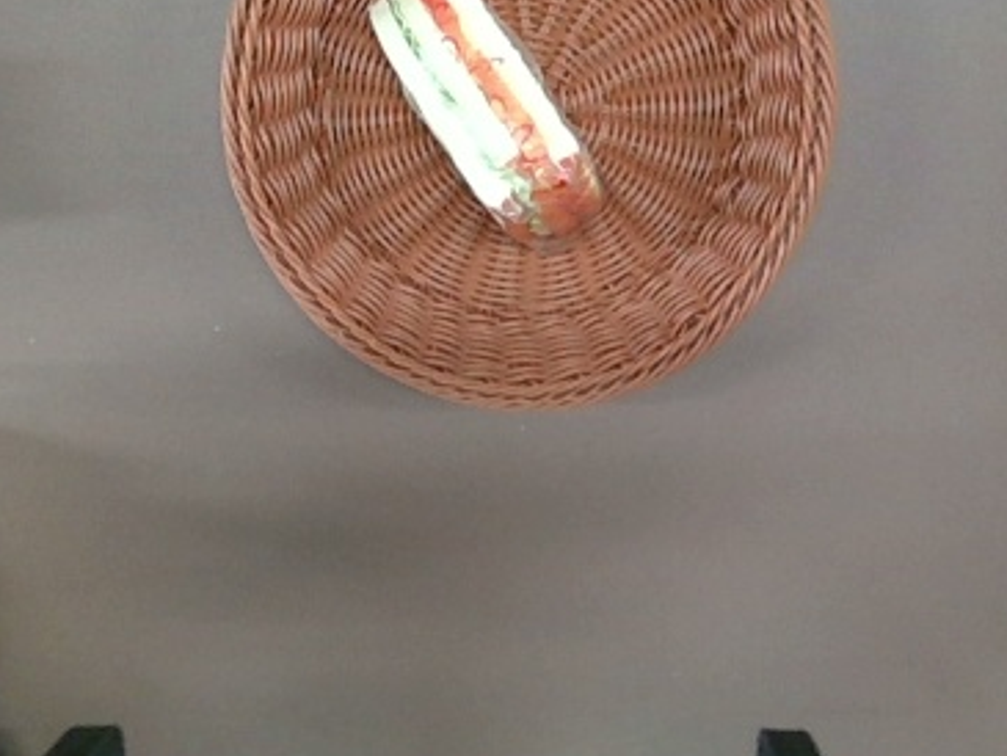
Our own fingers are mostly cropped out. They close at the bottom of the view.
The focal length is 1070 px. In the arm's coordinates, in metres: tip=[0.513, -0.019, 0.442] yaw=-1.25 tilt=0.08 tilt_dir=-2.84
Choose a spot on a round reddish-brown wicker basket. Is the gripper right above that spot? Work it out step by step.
Round reddish-brown wicker basket: pixel (715, 252)
Going straight down, the gripper lands at: (502, 303)
Offset right in the image ≈ 0.111 m
Offset up in the image ≈ 0.029 m
Image right, in the arm's axes = (cos(yaw), sin(yaw)) = (cos(-1.25), sin(-1.25)) = (0.315, -0.949)
Image up, in the arm's axes = (-sin(yaw), cos(yaw)) = (0.949, 0.315)
Move = offset right · image right + offset up · image up = 0.111 · (0.315, -0.949) + 0.029 · (0.949, 0.315) = (0.062, -0.096) m
New position = tip + move = (0.513, -0.019) + (0.062, -0.096) = (0.575, -0.115) m
Distance to move = √(0.062² + (-0.096)²) = 0.114 m
Lined up (within 0.02 m)? 0.114 ≥ 0.02, so no
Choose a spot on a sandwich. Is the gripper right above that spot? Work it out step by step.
Sandwich: pixel (481, 97)
Going straight down, the gripper lands at: (502, 303)
Offset right in the image ≈ -0.006 m
Offset up in the image ≈ 0.105 m
Image right, in the arm's axes = (cos(yaw), sin(yaw)) = (cos(-1.25), sin(-1.25)) = (0.315, -0.949)
Image up, in the arm's axes = (-sin(yaw), cos(yaw)) = (0.949, 0.315)
Move = offset right · image right + offset up · image up = -0.006 · (0.315, -0.949) + 0.105 · (0.949, 0.315) = (0.098, 0.039) m
New position = tip + move = (0.513, -0.019) + (0.098, 0.039) = (0.611, 0.020) m
Distance to move = √(0.098² + 0.039²) = 0.105 m
Lined up (within 0.02 m)? 0.105 ≥ 0.02, so no
